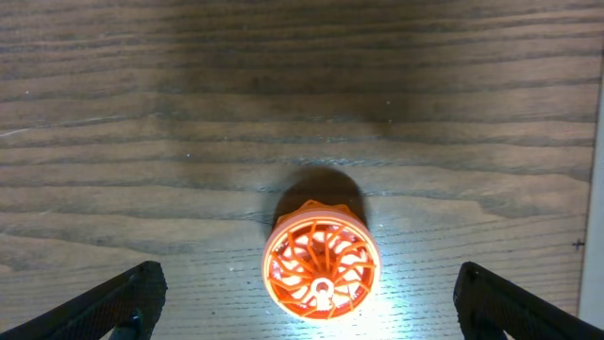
(1) From the jaws, how far left or right is the orange toy @ (322, 263)?
Solution: 0.008 m right
(2) Tool tip moves 0.01 m along its heading. Still short of the orange toy @ (322, 263) afterwards?
Solution: yes
